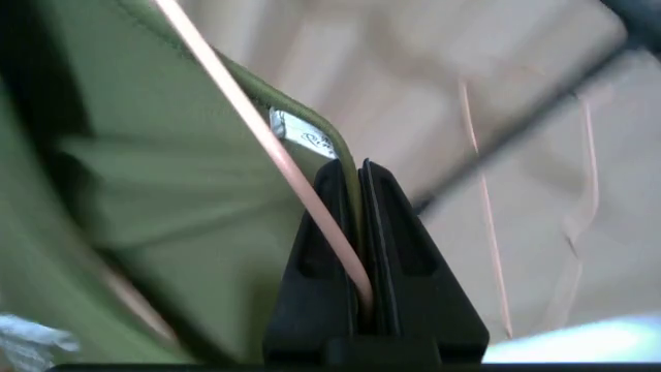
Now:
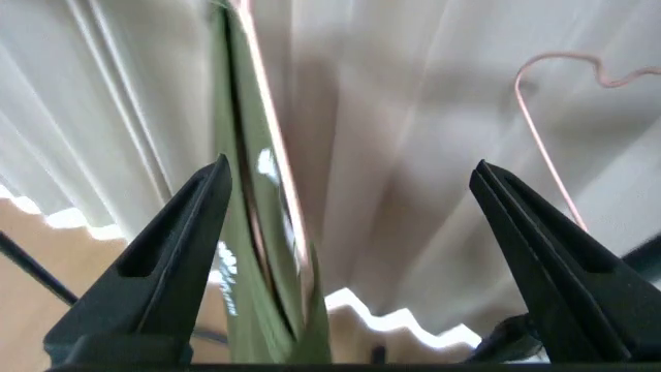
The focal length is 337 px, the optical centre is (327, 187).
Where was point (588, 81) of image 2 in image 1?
[492, 80]
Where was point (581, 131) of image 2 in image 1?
[479, 118]
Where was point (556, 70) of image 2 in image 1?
[477, 65]
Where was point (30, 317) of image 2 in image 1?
out of view
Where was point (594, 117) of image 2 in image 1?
[488, 109]
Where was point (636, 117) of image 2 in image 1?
[510, 118]
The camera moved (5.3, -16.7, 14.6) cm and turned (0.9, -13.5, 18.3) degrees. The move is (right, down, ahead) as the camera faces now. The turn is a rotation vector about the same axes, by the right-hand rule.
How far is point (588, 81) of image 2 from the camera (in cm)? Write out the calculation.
In image 1: (492, 80)
Lens distortion: small
With the camera's turn undone = (492, 80) rotated by (-0.9, 13.5, -18.3) degrees = (552, 4)
Parallax in y = 4 - 81 = -77 px
Pixels from centre = 4 - 187 = -183 px
Depth = (focal length · move down - pixels from centre · move ahead) / parallax = (337 · (-16.7) - (-183) · 14.6) / (-77) = (-5627.9 - (-2671.8)) / (-77) = -2956.1 / (-77) = 38.4 cm
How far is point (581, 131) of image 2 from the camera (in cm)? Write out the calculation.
In image 1: (479, 118)
Lens distortion: small
With the camera's turn undone = (479, 118) rotated by (-0.9, 13.5, -18.3) degrees = (551, 50)
Parallax in y = 50 - 131 = -81 px
Pixels from centre = 50 - 187 = -137 px
Depth = (focal length · move down - pixels from centre · move ahead) / parallax = (337 · (-16.7) - (-137) · 14.6) / (-81) = (-5627.9 - (-2000.2)) / (-81) = -3627.7 / (-81) = 44.8 cm
